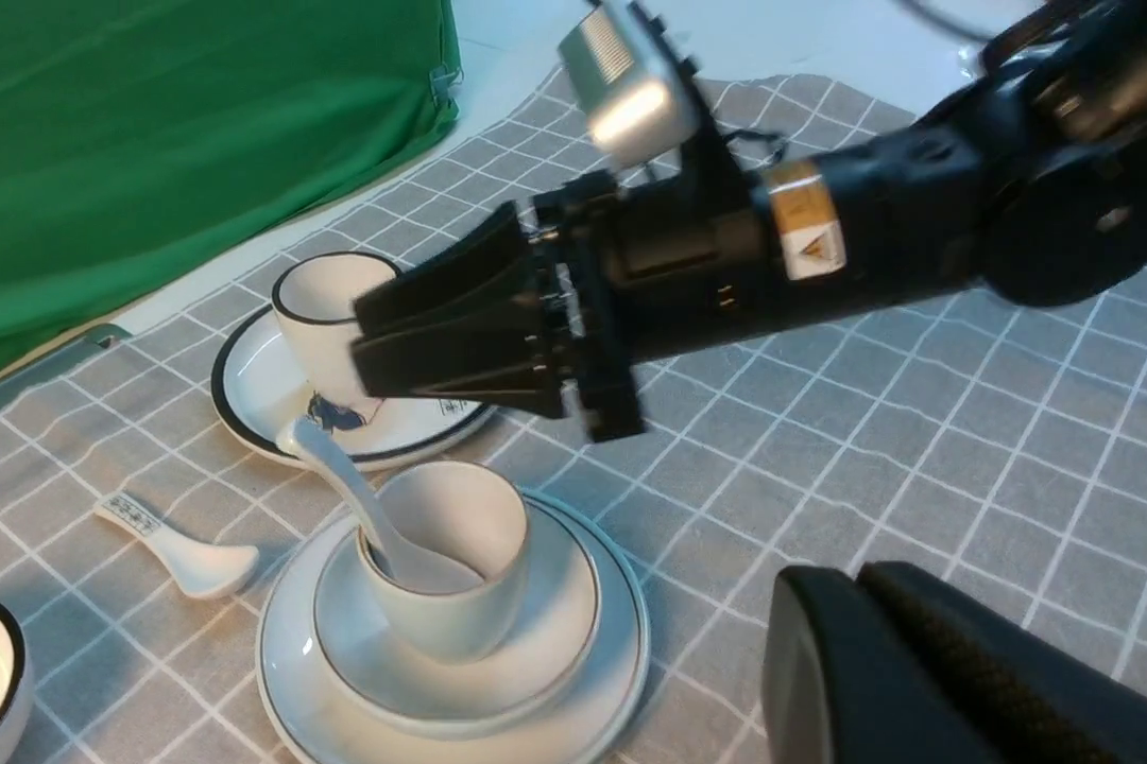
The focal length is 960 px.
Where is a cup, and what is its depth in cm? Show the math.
Position in the image: (455, 507)
Edge pixels: (442, 461), (442, 662)
Apparent size = 662 - 461 = 201 px
Actual size ≈ 9.0 cm
Depth = focal length · actual size / apparent size = 960 · 9.0 / 201 = 43.0 cm
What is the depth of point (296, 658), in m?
0.444
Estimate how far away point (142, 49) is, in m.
0.654
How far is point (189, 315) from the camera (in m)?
0.692
